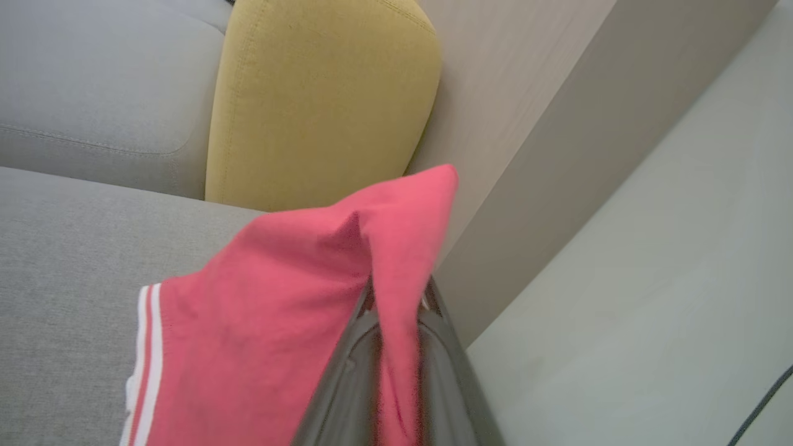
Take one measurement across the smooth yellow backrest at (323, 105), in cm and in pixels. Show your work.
True size ≈ 31.5 cm
Edge pixels: (214, 105), (431, 105)
Apparent size = 431 − 214 = 217 px
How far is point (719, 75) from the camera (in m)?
0.387
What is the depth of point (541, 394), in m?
0.547
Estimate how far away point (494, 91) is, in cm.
41.0
